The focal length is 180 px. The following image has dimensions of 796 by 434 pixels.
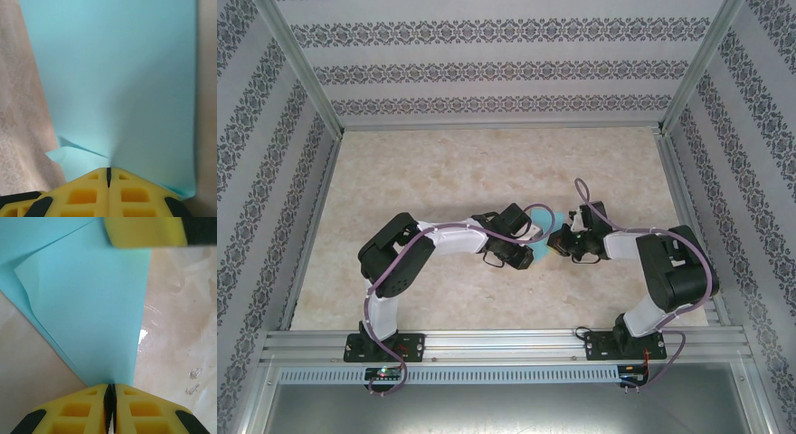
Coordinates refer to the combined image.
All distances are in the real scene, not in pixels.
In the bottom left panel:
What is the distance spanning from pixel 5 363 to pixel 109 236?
0.247 ft

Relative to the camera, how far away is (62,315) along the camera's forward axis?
0.082m

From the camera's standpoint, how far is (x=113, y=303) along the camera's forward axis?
0.297 feet

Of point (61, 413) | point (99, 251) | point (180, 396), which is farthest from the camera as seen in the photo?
point (180, 396)

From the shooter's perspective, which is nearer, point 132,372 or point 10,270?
point 10,270

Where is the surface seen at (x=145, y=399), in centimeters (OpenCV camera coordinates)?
(1.5, 3.0, 7.2)

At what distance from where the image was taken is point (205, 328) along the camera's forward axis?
0.377ft

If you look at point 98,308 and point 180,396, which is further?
point 180,396

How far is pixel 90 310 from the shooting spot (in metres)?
0.087

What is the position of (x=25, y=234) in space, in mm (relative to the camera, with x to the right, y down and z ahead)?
(-35, -38, 74)

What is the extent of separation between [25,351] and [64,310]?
0.025 m

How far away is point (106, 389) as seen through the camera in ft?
0.269

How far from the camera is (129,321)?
0.311 ft

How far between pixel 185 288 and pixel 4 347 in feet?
0.331

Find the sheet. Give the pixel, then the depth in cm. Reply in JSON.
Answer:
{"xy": [89, 307], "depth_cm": 8.6}

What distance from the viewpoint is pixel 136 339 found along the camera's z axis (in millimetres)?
97

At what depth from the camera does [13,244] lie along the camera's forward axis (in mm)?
73
